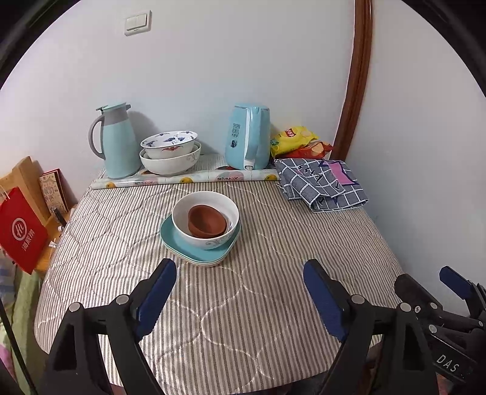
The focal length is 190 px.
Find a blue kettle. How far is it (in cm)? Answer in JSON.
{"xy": [247, 151], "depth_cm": 48.7}
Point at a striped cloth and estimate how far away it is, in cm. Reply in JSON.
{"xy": [238, 325], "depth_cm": 25.8}
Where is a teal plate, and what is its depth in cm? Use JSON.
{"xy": [169, 235], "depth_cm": 35.0}
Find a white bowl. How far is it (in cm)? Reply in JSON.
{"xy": [220, 202], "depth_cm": 37.2}
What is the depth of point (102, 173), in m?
0.538
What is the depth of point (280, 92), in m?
0.561
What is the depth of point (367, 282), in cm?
31.7
